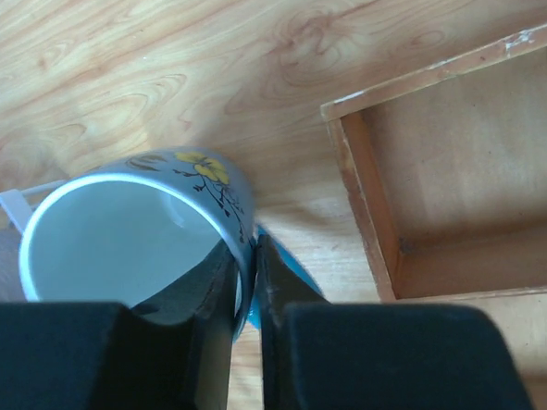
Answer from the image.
I want the one farther from the camera, the surface at (413, 308) or the surface at (545, 144). -> The surface at (545, 144).
What distance is there between the surface at (390, 213) and the surface at (228, 37), in cm? -> 12.8 centimeters.
What's the depth of the surface at (390, 213) in this frame, in cm? -> 18.8 centimeters.
I want to know how far the surface at (228, 37) is from the camera. I need it in cm. -> 19.2 centimeters.
Give me the range from the camera to the surface at (395, 258). I need it in cm. -> 17.5 centimeters.
Where along the depth axis is the surface at (522, 219), counting from the camera, in cm? -> 16.7 centimeters.
Kindly provide the distance between the surface at (413, 308) and the surface at (522, 219). I need it in cm. -> 16.7 centimeters.
